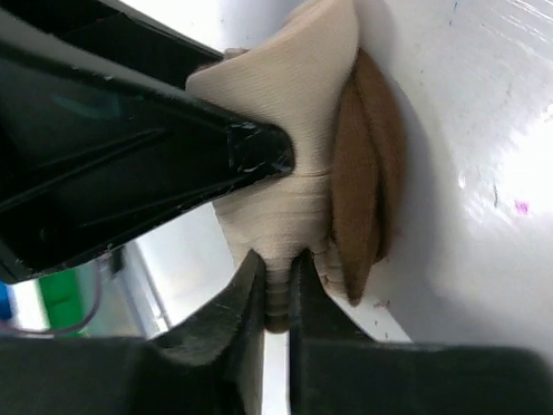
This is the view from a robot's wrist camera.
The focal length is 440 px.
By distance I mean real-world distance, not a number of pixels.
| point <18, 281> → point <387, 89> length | 4.6 inches |
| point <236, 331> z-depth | 3.2 inches |
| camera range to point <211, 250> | 10.5 inches |
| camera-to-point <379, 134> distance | 4.7 inches |
